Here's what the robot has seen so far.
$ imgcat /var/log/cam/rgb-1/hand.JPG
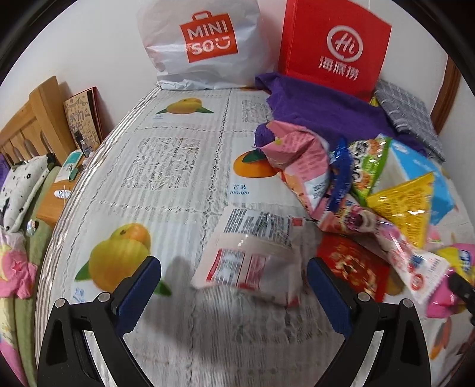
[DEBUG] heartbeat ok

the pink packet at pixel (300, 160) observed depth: 143 mm
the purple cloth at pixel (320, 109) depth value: 280 mm
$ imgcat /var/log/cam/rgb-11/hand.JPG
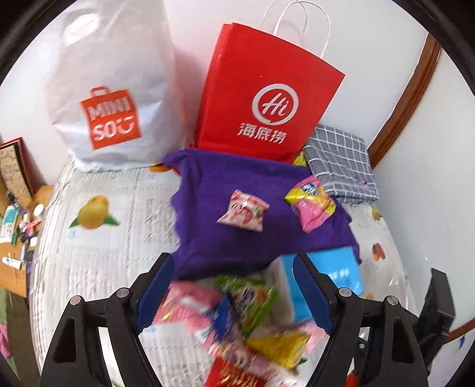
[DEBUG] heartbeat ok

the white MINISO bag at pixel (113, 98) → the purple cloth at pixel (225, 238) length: 262 mm
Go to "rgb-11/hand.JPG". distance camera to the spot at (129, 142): 237 mm
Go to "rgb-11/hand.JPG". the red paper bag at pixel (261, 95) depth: 257 mm
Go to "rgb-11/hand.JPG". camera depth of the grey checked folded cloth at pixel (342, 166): 436 mm
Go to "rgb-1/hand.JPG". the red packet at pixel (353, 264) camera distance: 107 mm
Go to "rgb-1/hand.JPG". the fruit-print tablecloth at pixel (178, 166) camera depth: 178 mm
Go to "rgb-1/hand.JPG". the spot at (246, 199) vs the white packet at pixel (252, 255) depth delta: 46 mm
